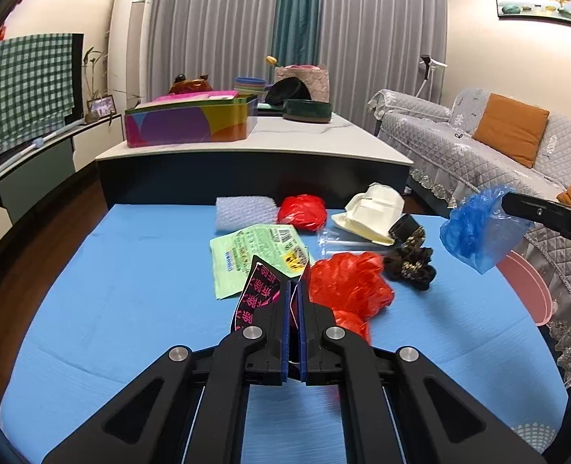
The distance from the camera to the white-topped table near (333, 145) is 15.5 in.
The distance from the camera to the blue cover near (121, 284) is 9.2 in.
The distance from the camera to the grey-covered sofa near (484, 161) is 24.6 in.
The distance from the camera to the smaller red bag near (302, 212) is 13.5 in.
The distance from the camera to point (478, 119) is 44.9 in.
The distance from the camera to the green printed packet near (243, 248) is 11.3 in.
